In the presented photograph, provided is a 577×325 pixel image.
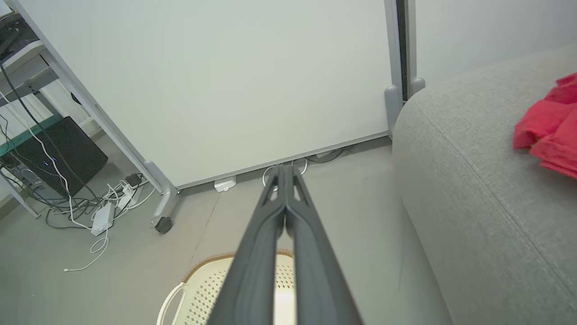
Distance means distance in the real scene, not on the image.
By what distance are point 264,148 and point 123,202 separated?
88.8 centimetres

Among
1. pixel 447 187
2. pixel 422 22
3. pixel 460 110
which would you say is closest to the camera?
pixel 447 187

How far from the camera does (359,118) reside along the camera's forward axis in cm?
74.1

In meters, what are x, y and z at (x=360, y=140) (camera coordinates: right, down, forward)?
(0.271, -0.078, 0.793)

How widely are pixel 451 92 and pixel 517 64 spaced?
0.382 ft

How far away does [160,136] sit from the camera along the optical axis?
0.82 meters

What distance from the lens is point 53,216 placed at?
4.603 ft

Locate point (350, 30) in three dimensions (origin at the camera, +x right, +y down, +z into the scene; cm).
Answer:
(17.4, -35.6, 58.5)

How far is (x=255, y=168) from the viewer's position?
88.7cm

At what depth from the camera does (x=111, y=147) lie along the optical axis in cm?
230.5

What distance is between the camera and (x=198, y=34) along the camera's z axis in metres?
0.60

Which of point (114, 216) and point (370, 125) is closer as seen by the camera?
point (370, 125)

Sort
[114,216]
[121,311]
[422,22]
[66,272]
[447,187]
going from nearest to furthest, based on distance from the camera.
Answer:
1. [447,187]
2. [422,22]
3. [121,311]
4. [66,272]
5. [114,216]

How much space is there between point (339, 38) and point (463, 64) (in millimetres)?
380

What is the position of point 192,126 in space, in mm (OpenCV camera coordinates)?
(-337, -125, 784)

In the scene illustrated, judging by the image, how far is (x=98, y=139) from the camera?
2.56 metres

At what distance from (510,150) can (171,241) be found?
957mm

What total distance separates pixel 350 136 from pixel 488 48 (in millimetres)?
460

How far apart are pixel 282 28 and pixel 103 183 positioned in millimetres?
1811

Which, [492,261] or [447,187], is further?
[447,187]

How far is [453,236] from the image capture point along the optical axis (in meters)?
0.26

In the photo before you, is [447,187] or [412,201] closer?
[447,187]

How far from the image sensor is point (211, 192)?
98.1cm
